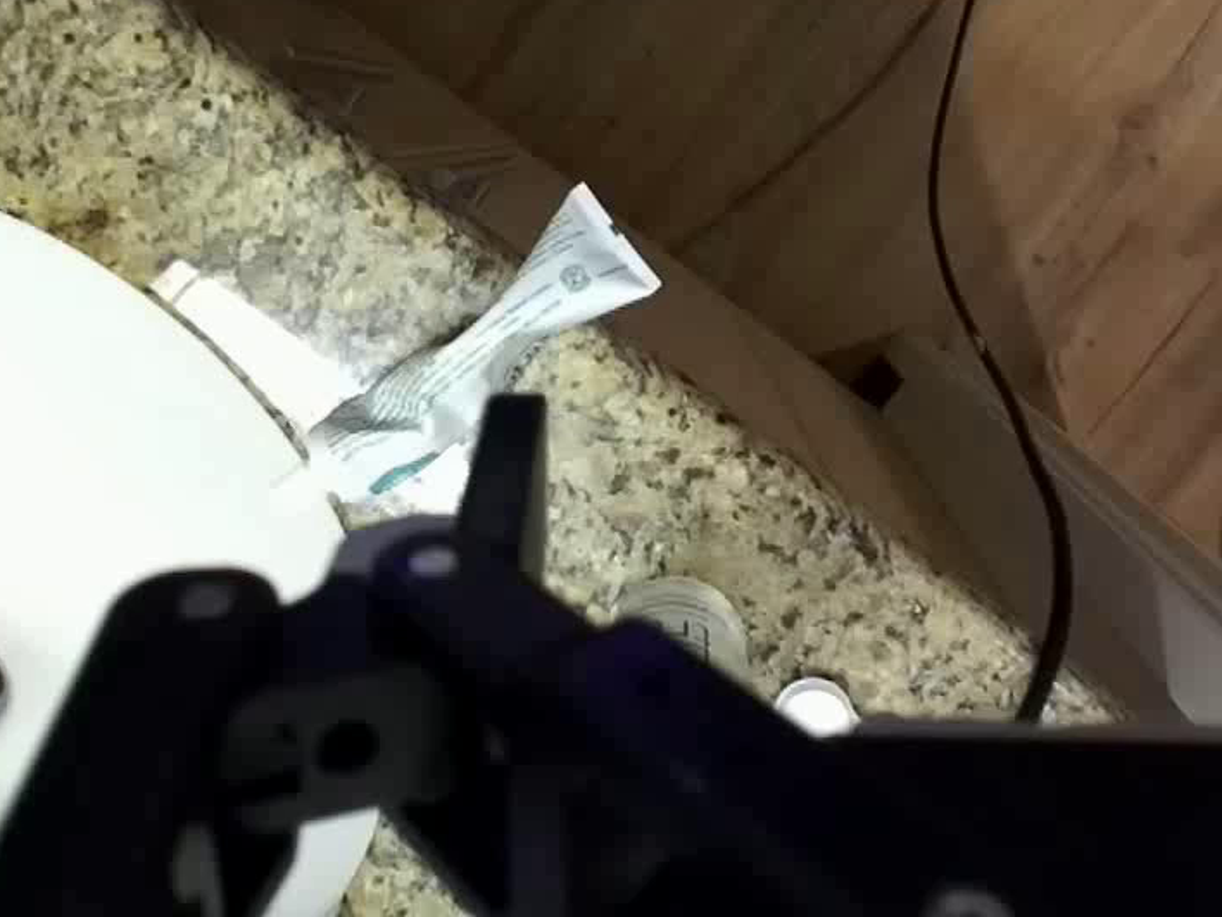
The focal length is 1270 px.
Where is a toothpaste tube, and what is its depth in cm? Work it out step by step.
Location: (382, 436)
Edges: (318, 474), (620, 235)
Size in pixels = √((620 − 318)² + (474 − 235)²) = 385 px
True size ≈ 14.1 cm
Distance from the camera = focal length × true size ÷ size in pixels = 1270 × 14.1 ÷ 385 = 46.5 cm
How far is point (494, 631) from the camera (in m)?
0.10
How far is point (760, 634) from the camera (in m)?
0.49
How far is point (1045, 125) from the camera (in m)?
1.35
